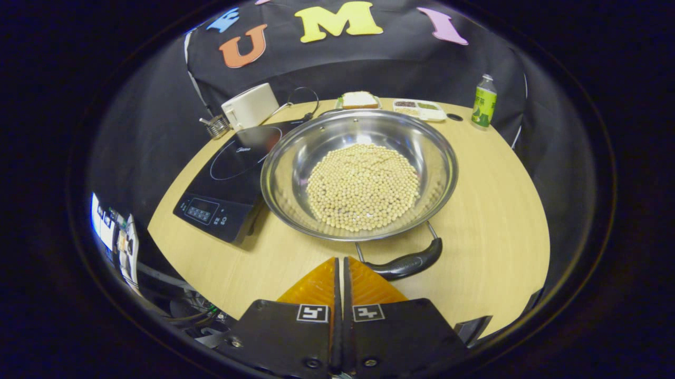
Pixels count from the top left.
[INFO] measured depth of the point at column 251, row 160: 30.2 cm
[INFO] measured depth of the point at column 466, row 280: 14.2 cm
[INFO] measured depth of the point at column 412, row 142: 26.4 cm
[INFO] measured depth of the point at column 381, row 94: 62.9 cm
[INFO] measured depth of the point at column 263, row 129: 39.5 cm
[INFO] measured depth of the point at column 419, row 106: 43.6 cm
